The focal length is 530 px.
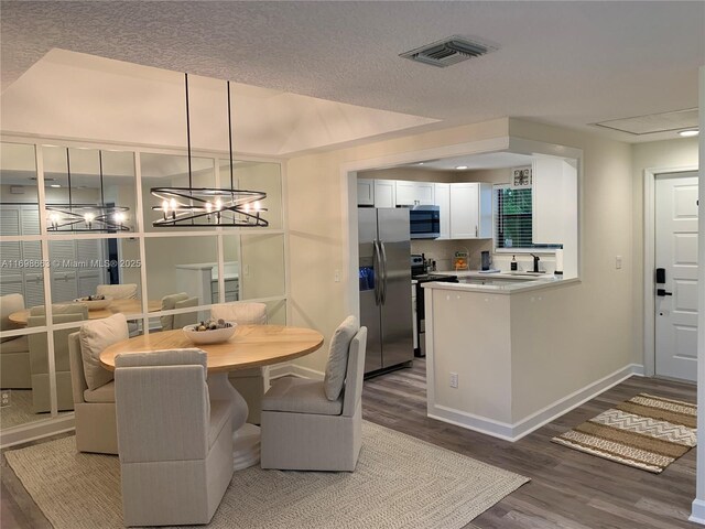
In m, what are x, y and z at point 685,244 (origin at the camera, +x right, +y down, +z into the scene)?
(3.25, -0.20, 5.14)

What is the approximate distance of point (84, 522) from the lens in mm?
2873

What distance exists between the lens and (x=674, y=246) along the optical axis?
205 inches

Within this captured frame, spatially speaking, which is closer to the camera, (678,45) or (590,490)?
(678,45)

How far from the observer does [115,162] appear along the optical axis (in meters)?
4.50

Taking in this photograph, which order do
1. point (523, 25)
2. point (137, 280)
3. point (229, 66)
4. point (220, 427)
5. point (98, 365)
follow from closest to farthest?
point (523, 25), point (229, 66), point (220, 427), point (98, 365), point (137, 280)

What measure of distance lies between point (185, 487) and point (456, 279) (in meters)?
4.52

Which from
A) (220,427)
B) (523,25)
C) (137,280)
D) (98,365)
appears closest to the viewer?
(523,25)

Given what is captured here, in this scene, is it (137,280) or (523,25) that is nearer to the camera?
(523,25)

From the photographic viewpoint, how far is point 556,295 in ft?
14.2

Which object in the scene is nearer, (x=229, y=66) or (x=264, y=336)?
(x=229, y=66)

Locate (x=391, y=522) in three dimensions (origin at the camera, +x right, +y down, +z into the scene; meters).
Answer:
(0.21, 1.37, 2.80)

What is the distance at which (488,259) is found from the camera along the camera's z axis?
7.27 m

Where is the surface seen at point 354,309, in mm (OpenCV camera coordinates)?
(16, 444, 5246)

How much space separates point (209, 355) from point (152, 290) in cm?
171

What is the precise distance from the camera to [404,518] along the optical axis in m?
2.84

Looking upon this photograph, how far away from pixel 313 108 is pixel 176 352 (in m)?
2.91

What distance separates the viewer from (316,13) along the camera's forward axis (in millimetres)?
1889

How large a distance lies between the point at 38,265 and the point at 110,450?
5.06 feet

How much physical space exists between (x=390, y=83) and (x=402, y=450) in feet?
8.03

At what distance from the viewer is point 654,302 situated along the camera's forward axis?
534 cm

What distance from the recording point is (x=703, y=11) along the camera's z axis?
6.45ft

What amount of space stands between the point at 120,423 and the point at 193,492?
523 mm
